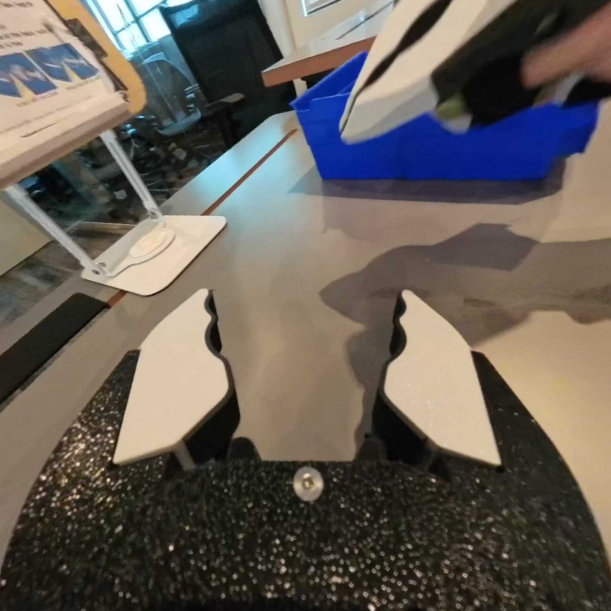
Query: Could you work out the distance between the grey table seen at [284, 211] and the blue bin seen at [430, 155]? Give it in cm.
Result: Around 18.9 cm.
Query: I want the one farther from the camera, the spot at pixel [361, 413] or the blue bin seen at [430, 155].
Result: The blue bin seen at [430, 155].
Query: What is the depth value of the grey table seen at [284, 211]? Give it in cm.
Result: Around 36.4 cm.
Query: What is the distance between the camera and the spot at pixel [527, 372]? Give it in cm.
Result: Around 15.4 cm.
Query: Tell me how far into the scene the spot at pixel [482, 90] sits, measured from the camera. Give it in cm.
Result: Around 11.7 cm.
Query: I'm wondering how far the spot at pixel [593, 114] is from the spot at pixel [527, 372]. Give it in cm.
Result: Around 21.4 cm.
